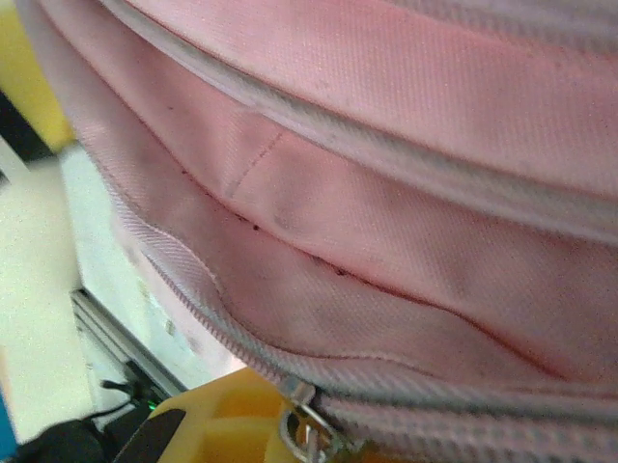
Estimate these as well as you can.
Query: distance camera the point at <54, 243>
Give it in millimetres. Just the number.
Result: 600
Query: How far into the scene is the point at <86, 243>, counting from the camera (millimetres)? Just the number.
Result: 529
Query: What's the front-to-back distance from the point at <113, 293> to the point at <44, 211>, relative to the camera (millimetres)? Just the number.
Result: 78
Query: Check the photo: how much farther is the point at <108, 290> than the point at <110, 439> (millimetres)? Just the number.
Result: 94
